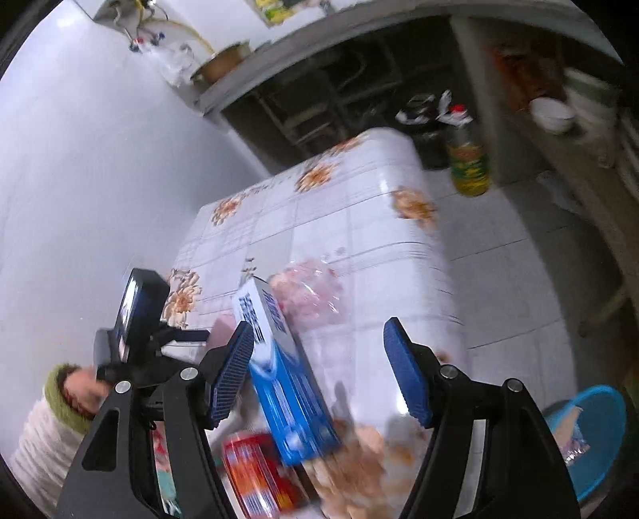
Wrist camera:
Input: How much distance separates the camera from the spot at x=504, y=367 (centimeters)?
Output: roughly 45.9cm
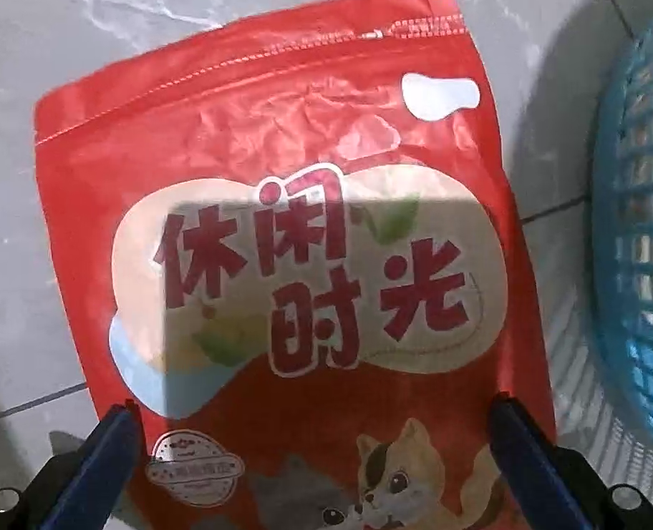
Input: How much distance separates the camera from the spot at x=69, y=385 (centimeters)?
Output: roughly 10.4cm
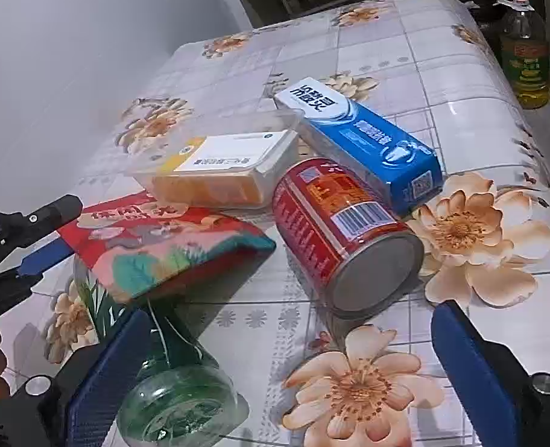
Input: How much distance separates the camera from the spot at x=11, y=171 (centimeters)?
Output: roughly 42.8cm
